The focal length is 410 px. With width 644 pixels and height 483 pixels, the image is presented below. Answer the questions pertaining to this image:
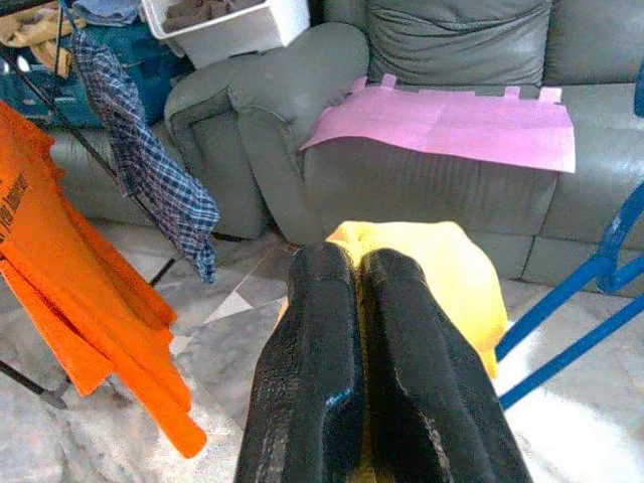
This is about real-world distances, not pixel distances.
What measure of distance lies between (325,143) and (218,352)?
1.890 ft

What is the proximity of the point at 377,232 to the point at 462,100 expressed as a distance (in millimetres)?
1051

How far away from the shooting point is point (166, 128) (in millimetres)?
1062

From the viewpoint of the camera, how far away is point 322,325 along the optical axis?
6.5cm

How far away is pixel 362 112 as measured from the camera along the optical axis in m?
0.97

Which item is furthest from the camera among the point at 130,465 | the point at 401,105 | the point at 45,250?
the point at 401,105

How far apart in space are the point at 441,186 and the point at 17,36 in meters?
1.11

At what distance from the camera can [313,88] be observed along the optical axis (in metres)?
0.98

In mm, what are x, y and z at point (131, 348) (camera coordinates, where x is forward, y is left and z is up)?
(604, 290, -166)

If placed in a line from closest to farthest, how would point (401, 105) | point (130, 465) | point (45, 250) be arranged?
point (45, 250)
point (130, 465)
point (401, 105)

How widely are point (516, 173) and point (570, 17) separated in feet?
1.96

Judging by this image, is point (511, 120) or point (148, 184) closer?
point (148, 184)

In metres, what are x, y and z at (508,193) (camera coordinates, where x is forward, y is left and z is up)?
(0.815, -0.369, 0.089)

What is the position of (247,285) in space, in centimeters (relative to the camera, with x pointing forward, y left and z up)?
(118.2, 22.7, -13.7)

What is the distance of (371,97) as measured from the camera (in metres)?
1.06

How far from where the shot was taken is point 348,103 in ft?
3.42

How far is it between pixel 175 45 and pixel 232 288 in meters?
0.69

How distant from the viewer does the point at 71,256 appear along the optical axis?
0.59 m

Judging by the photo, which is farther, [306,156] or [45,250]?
[306,156]

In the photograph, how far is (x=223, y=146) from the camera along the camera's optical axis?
1.06 m

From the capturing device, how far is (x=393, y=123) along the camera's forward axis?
0.92m

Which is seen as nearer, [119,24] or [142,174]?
[142,174]

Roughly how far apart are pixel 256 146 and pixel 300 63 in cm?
23.2
